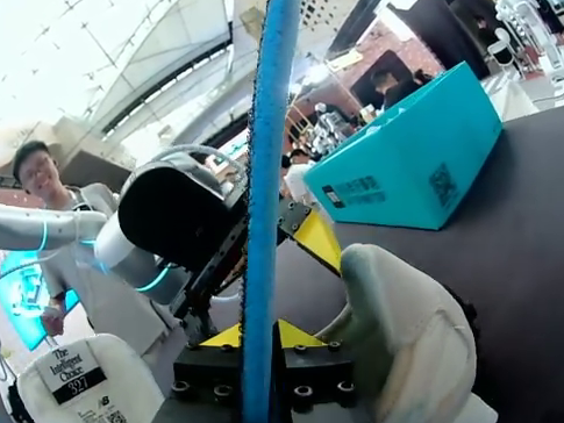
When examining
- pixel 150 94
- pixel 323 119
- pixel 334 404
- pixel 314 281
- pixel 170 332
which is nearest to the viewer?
pixel 334 404

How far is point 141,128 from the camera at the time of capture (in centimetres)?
542.4

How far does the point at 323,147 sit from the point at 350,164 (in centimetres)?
485.1

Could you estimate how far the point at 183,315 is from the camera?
173 millimetres

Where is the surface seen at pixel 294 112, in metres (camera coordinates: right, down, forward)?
(0.373, -2.693, 6.253)

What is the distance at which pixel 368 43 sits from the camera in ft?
16.257

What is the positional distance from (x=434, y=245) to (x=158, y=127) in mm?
6963

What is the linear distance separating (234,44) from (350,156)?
21.757 feet

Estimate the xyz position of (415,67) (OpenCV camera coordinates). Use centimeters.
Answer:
(347.6, -374.3, 482.2)

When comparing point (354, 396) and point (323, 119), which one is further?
point (323, 119)

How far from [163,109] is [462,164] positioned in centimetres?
681.0

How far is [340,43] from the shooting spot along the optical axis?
5147mm

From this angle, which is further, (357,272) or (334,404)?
(357,272)

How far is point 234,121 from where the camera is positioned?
686.0 cm

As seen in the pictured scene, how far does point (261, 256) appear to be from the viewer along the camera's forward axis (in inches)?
2.29

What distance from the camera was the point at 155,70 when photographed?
4436 millimetres

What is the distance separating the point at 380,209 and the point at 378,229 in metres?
0.045

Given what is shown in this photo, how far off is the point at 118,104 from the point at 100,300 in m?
5.560

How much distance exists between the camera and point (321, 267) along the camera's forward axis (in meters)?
0.422

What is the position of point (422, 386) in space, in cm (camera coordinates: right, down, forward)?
(5.1, 5.8, 5.8)

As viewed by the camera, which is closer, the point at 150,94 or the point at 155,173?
the point at 155,173

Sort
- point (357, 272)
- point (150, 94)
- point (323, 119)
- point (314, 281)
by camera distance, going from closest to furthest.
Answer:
1. point (357, 272)
2. point (314, 281)
3. point (323, 119)
4. point (150, 94)

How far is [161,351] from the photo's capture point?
0.585 m
